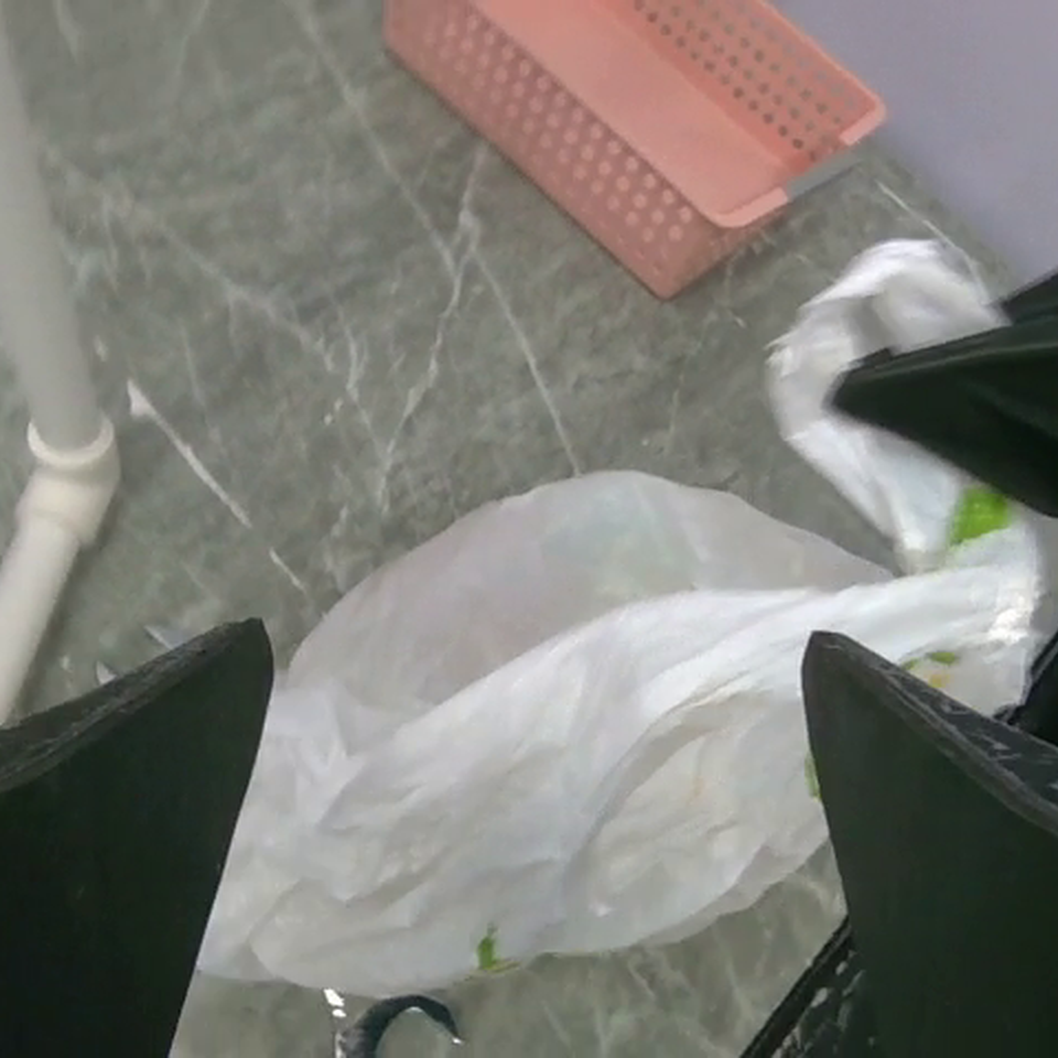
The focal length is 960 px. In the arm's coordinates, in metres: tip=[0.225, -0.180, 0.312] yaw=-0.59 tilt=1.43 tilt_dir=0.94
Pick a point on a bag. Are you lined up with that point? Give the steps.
Bag: pixel (532, 783)
Where the gripper would land if it went straight down: (424, 830)
Offset right in the image: about 0.025 m
Offset up in the image: about 0.011 m
Image right, in the arm's axes = (cos(yaw), sin(yaw)) = (cos(-0.59), sin(-0.59)) = (0.831, -0.556)
Image up, in the arm's axes = (-sin(yaw), cos(yaw)) = (0.556, 0.831)
Move = offset right * image right + offset up * image up = 0.025 * (0.831, -0.556) + 0.011 * (0.556, 0.831) = (0.027, -0.005) m
New position = tip + move = (0.225, -0.180) + (0.027, -0.005) = (0.252, -0.185) m
Distance to move = sqrt(0.027^2 + (-0.005)^2) = 0.027 m
Lined up (within 0.02 m)? 0.027 >= 0.02, so no
